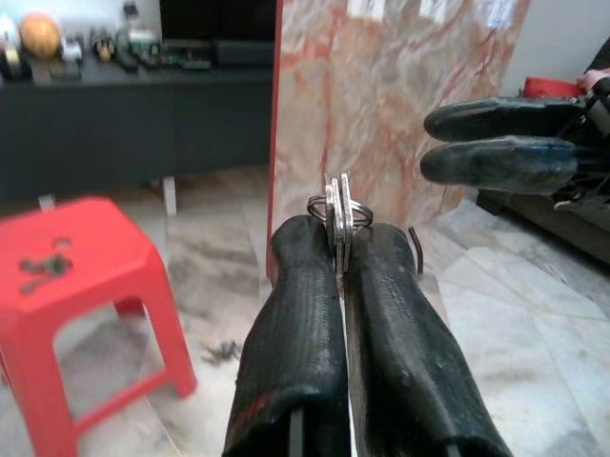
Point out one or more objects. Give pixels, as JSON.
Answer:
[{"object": "key ring", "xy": [337, 205]}]

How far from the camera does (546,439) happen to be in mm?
960

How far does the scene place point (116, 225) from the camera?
0.763 meters

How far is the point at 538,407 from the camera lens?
103.1 cm

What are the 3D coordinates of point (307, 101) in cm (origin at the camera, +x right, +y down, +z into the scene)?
(-0.2, -25.7, 78.2)

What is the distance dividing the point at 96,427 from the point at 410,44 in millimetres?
1120

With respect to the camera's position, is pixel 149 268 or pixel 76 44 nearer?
pixel 149 268

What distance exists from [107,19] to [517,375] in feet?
5.766

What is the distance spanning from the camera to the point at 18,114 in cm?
98.2

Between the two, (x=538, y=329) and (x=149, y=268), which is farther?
(x=538, y=329)

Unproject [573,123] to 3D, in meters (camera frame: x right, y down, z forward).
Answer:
(0.152, -0.060, 0.219)

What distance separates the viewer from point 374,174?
40.12 inches

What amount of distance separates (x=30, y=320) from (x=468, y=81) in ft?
3.828

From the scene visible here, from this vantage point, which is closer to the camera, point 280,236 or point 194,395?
point 280,236

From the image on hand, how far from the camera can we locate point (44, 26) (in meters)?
1.169

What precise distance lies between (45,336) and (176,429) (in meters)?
0.401

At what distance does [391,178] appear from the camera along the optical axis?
1.077 m

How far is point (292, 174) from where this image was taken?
84.1 cm
